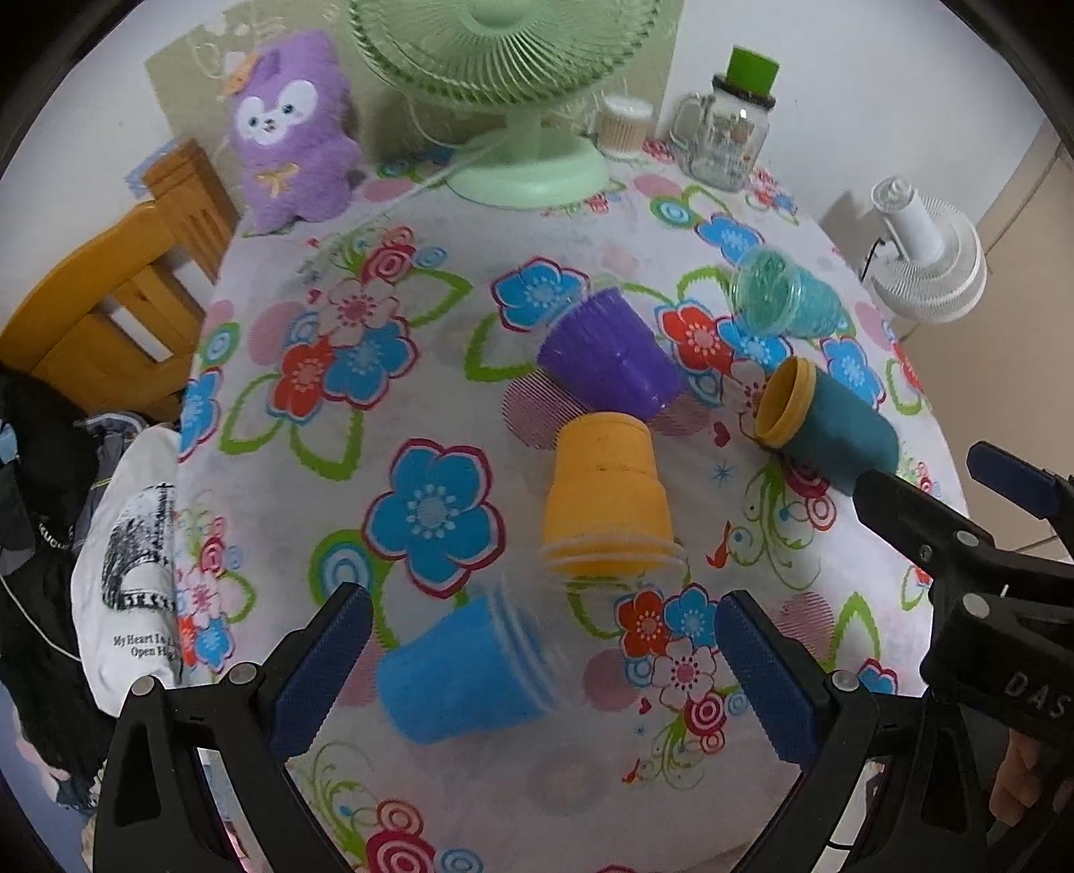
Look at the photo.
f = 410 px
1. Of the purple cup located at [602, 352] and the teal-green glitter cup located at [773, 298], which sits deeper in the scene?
teal-green glitter cup
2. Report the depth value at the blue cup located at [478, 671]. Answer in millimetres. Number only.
151
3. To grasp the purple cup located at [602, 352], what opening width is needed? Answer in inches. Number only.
2.9
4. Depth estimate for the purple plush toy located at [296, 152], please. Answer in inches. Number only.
9.9
